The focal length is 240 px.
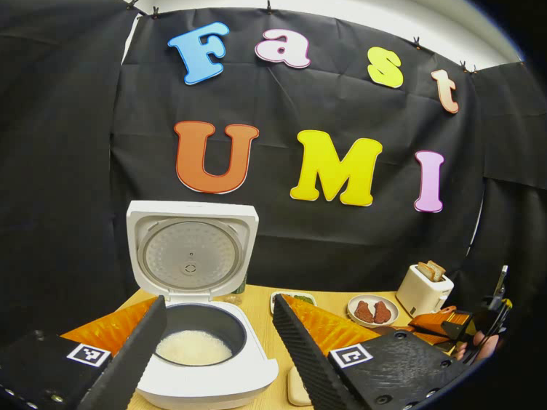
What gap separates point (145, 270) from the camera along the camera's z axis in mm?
391

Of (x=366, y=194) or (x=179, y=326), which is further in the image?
(x=366, y=194)

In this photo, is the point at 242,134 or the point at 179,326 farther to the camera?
the point at 242,134

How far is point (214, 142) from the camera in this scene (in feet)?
2.789

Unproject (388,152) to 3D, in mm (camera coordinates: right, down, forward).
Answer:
(478, -234, 847)

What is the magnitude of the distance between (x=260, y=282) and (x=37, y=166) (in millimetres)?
989

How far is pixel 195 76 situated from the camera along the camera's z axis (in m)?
0.789

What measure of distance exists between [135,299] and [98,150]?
0.643 m

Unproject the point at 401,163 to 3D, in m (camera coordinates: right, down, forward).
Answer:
(0.543, -0.183, 0.849)

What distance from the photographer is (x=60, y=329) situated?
47.8cm

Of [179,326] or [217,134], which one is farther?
[217,134]

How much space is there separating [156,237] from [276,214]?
1.897 feet

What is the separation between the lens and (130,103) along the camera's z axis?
0.756 metres

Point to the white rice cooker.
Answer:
[201, 377]

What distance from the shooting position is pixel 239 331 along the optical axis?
402 millimetres

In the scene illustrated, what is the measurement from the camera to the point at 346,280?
950 mm

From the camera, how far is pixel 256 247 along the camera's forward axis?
91.9 centimetres

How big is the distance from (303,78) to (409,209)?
0.747 m
